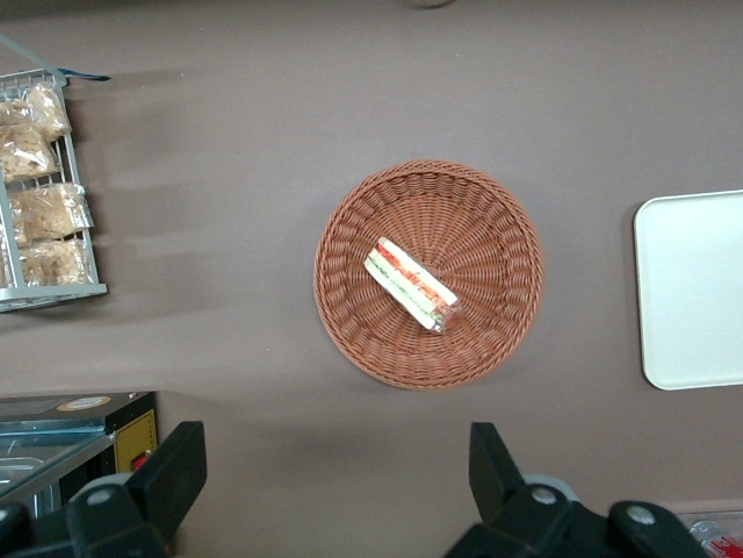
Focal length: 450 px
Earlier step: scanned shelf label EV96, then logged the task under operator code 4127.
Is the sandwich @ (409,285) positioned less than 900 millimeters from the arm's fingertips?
Yes
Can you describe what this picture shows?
A robot's view from above of a gray surface with wrapped food in a round woven basket, a crate of packaged items on the left, a pale tray on the right, and black gripper parts along the bottom edge.
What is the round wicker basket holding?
A wrapped sandwich
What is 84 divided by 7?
12
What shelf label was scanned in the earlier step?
EV96
